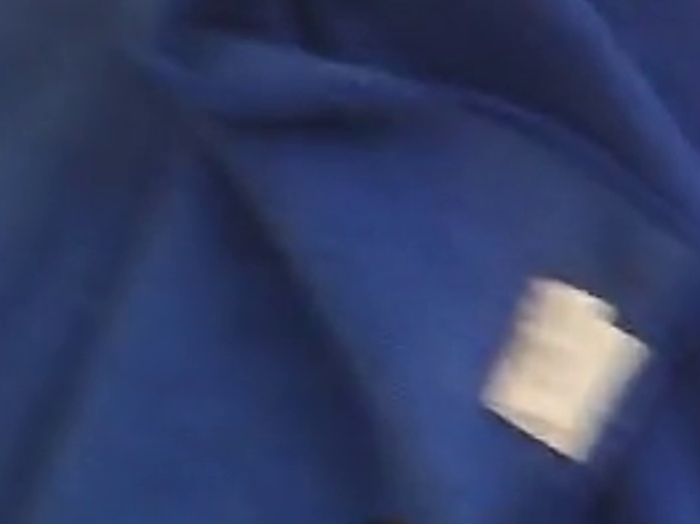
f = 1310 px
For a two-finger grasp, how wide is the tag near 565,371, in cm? Somewhere near 2.2 centimetres.
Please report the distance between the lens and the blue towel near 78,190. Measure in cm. Maybe 25.7 centimetres.
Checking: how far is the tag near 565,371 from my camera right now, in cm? 23.8 centimetres or so.
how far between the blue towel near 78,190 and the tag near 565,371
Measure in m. Roughly 0.101 metres.
